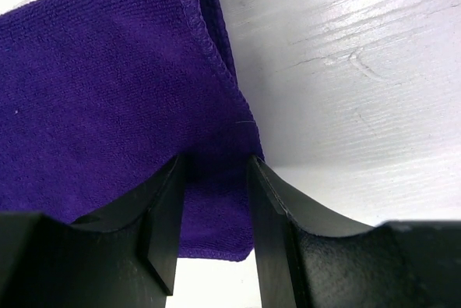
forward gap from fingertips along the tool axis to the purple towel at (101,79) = 1.6 cm
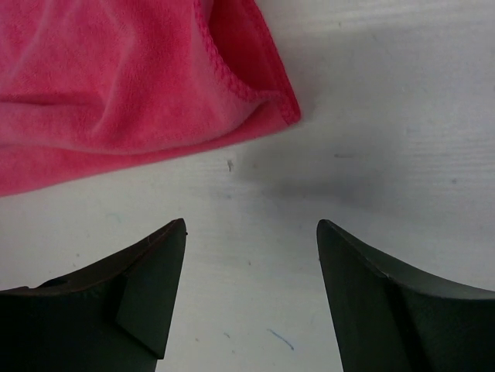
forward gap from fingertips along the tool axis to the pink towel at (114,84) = 6.4 cm
